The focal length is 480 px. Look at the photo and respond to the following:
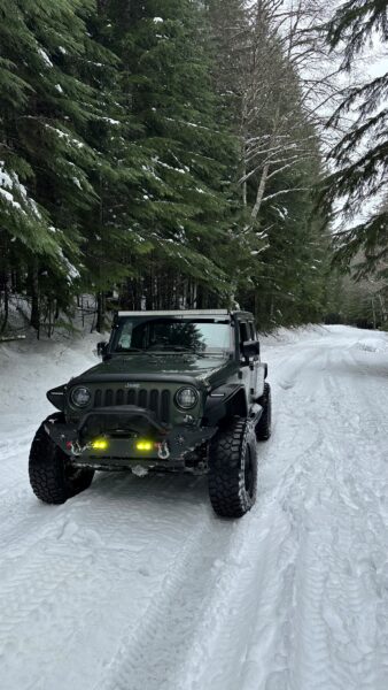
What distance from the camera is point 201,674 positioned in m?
2.35

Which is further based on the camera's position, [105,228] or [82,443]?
[105,228]

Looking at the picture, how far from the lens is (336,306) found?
6894cm

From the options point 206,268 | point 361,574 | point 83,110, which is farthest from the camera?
point 206,268

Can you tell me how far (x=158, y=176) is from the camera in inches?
455

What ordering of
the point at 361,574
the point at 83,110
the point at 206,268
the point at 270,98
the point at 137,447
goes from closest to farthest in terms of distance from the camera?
1. the point at 361,574
2. the point at 137,447
3. the point at 83,110
4. the point at 206,268
5. the point at 270,98

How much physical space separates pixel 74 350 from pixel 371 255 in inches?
363

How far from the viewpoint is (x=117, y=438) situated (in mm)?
4023

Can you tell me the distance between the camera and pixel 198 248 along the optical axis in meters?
14.8

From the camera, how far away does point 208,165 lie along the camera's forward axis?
13414 mm

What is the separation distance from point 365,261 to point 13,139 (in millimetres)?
11314

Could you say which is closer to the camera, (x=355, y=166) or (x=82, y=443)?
(x=82, y=443)

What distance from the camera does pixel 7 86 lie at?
6.49 m

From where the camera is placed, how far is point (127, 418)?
400 cm

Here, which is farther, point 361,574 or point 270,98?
point 270,98

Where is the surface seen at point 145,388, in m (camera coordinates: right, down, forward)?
(-0.42, 0.37, 4.14)

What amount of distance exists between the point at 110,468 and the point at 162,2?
42.8ft

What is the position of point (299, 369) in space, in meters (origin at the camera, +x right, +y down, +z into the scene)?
(3.36, 0.79, 15.34)

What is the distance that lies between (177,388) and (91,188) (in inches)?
196

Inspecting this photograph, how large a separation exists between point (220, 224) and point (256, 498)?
37.6 ft

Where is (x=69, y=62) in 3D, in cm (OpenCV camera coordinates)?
(-249, -564, 961)

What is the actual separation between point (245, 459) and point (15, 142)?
646cm

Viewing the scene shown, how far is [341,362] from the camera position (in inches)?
701
